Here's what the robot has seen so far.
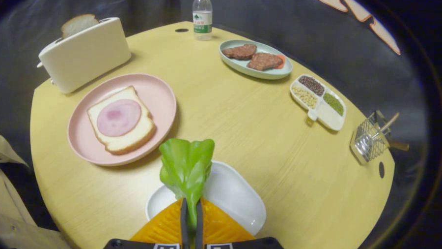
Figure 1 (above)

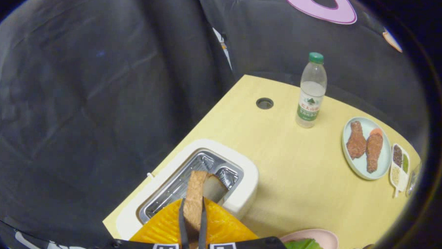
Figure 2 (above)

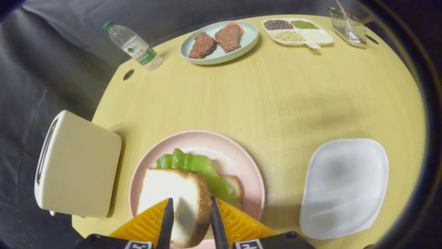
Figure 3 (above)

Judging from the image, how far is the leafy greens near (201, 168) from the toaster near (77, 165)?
22.3 cm
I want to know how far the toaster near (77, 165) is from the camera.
18.8 cm
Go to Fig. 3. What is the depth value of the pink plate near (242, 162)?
20.2 cm
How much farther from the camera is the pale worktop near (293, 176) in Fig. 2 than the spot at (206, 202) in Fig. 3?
19.2 cm
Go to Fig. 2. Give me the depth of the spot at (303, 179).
30.6 cm
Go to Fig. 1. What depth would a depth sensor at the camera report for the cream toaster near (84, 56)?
23.6 cm
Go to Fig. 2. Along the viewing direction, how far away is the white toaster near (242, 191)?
16.6 cm
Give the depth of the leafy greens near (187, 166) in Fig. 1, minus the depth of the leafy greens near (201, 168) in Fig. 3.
-5.9 cm
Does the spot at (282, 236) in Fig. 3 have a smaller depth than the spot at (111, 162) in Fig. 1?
yes
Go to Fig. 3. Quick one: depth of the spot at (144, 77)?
43.2 cm
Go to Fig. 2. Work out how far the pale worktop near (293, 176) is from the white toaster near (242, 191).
21.1 cm
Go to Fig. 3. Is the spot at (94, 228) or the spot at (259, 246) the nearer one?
the spot at (259, 246)
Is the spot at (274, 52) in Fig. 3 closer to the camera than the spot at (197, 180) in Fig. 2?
no
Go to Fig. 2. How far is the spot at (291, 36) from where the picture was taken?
43.9 cm
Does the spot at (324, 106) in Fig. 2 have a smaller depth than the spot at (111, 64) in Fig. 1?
no
